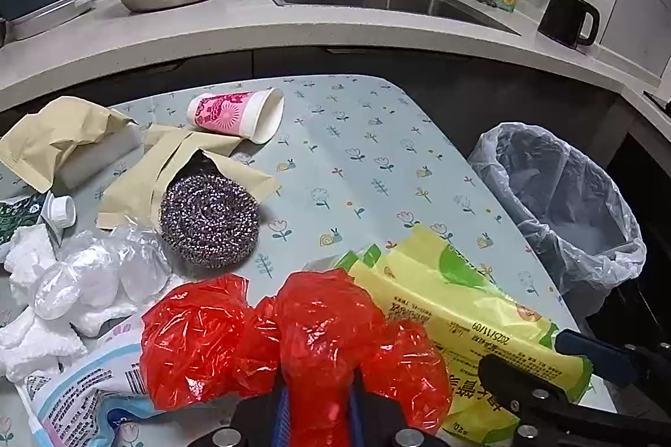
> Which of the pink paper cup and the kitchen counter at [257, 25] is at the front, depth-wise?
pink paper cup
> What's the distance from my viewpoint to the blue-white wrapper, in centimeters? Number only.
15.4
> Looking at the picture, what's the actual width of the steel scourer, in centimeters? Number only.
7.1
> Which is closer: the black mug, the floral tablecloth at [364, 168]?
floral tablecloth
